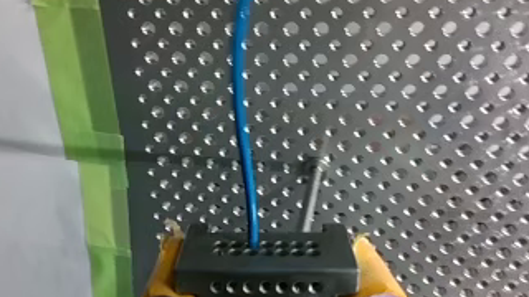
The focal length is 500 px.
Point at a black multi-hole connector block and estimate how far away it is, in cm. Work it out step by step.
Pixel: (301, 269)
Edge pixels: (177, 264), (356, 264)
Span in the image = 356 − 177 = 179 px
Real span ≈ 4.0 cm
Depth = focal length × real span / span in the image = 500 × 4.0 / 179 = 11.2 cm
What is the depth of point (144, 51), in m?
0.355
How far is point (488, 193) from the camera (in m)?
0.353
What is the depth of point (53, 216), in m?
0.438
